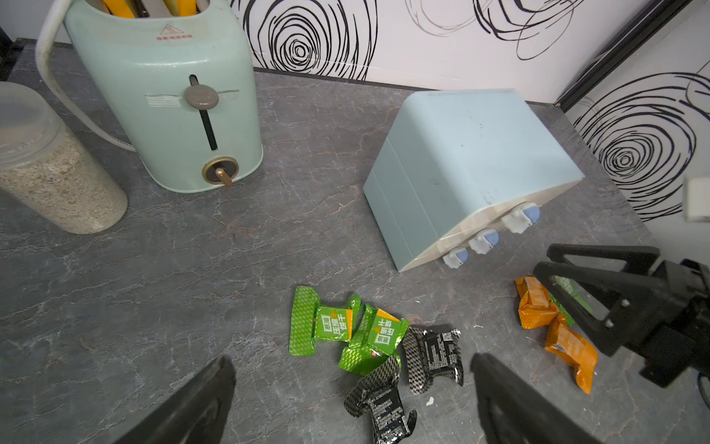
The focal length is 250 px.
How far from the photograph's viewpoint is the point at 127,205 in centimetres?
28.5

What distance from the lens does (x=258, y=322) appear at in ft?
0.894

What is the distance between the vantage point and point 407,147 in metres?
0.261

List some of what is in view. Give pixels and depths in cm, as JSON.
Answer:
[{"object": "drawer", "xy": [468, 153], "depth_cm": 22.8}]

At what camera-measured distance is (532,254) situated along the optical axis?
0.425 m

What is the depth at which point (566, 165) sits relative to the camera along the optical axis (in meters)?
0.263

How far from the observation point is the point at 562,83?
0.697 m

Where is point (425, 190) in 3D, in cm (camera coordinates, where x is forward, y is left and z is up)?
(25.6, -7.5, 3.2)

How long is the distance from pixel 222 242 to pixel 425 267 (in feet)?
0.893

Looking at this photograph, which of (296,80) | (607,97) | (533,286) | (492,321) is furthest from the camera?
(607,97)

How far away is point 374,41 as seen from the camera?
0.498 meters

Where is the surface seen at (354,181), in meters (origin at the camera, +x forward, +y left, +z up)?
(0.392, -0.003, 0.063)

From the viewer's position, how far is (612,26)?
600 mm

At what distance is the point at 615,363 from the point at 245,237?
22.14 inches

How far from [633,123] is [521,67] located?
0.297 meters

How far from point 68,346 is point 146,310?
60mm

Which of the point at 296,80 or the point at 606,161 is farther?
the point at 606,161

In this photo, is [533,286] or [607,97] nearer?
[533,286]
